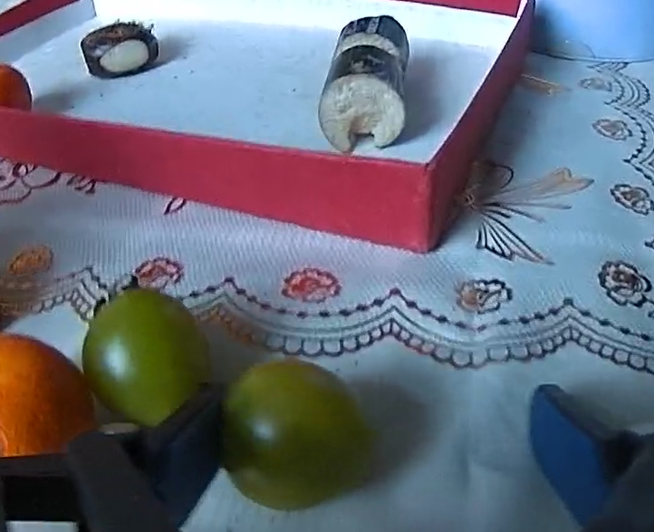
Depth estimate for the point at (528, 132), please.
27.5 cm

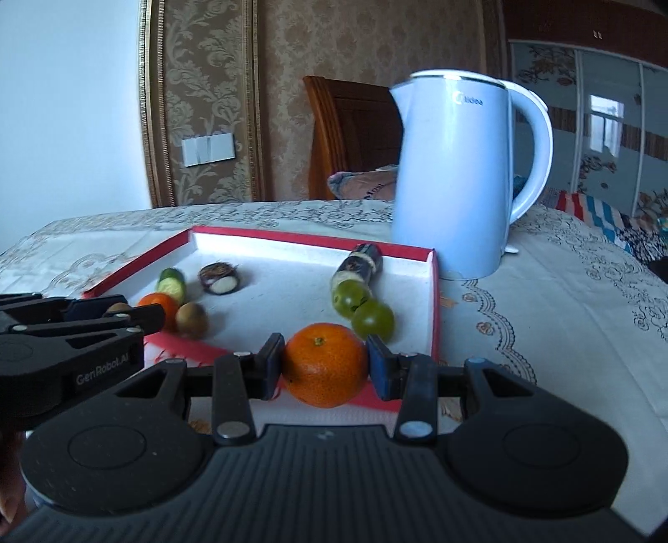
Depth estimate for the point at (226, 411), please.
6.3 cm

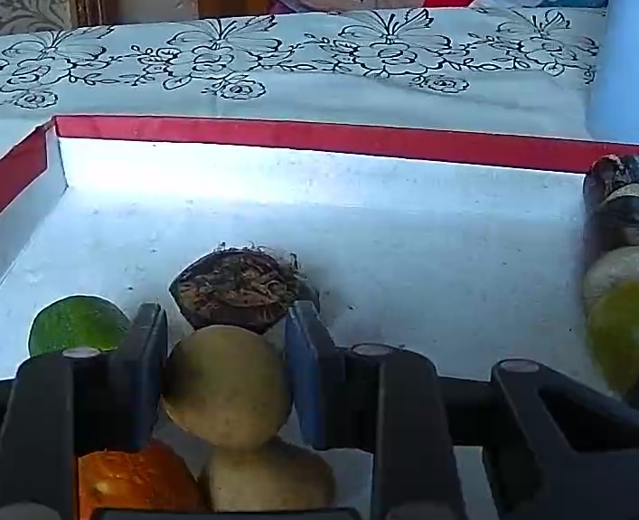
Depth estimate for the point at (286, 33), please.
45.6 cm

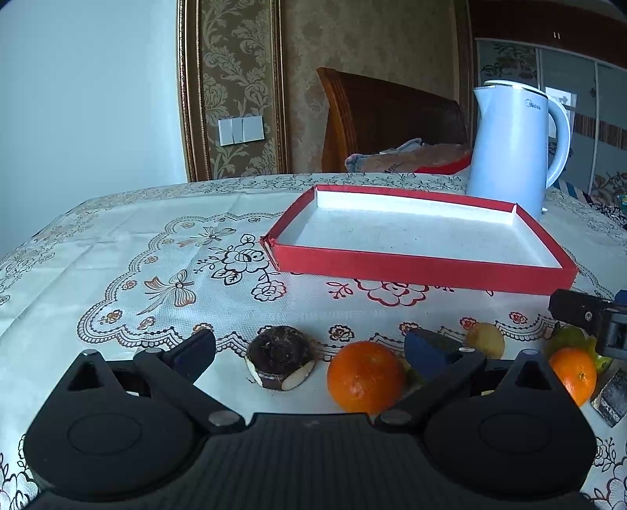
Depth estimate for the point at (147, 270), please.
29.1 cm

